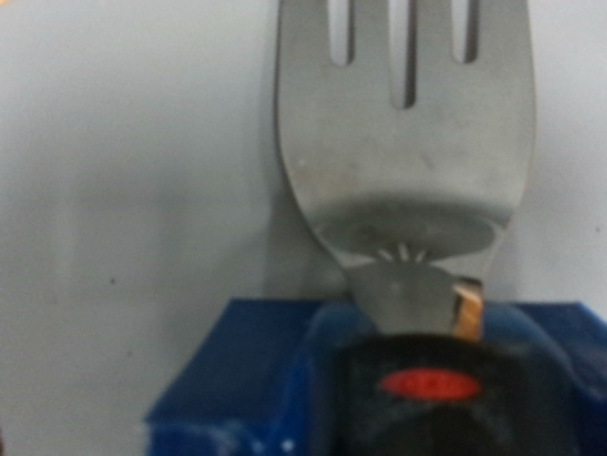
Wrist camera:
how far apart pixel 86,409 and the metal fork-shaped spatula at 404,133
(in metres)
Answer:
Approximately 0.066 metres.
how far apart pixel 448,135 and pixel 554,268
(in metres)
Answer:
Approximately 0.028 metres.
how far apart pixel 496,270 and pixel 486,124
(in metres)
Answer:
Approximately 0.024 metres.
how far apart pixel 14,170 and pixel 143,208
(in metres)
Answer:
Approximately 0.024 metres.
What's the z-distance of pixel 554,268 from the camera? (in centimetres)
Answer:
About 9.4 centimetres from the camera.
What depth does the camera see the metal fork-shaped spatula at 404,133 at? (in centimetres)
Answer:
Approximately 8.8 centimetres.
